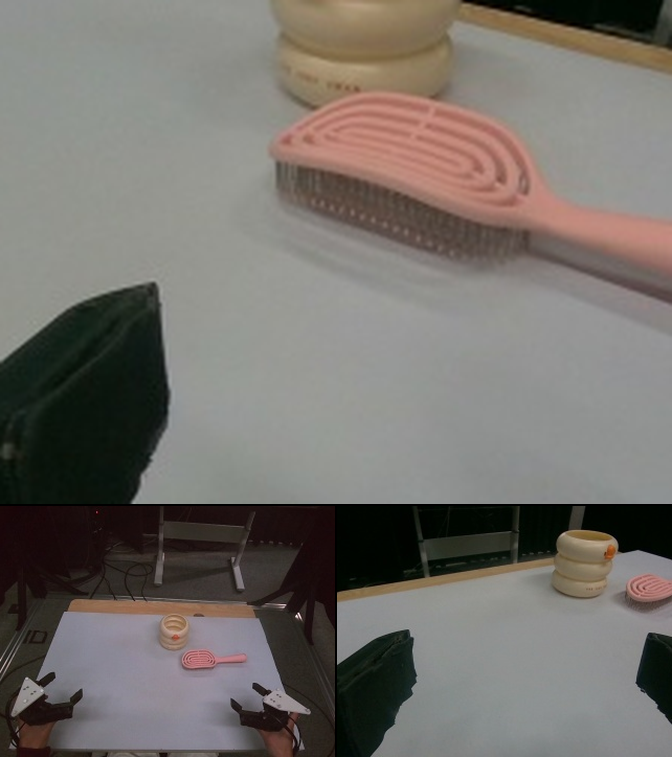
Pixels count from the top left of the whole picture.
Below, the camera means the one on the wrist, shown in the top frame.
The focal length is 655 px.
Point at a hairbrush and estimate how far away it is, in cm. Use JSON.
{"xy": [445, 196], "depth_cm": 24.5}
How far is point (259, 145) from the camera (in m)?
0.332
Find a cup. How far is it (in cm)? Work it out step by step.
Pixel: (367, 16)
Edge pixels: (274, 15), (454, 15)
Size in the image = 454 - 274 = 180 px
True size: about 9.3 cm
Depth = focal length * true size / size in the image = 655 * 9.3 / 180 = 33.8 cm
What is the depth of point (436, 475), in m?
0.192
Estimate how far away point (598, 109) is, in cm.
37.0
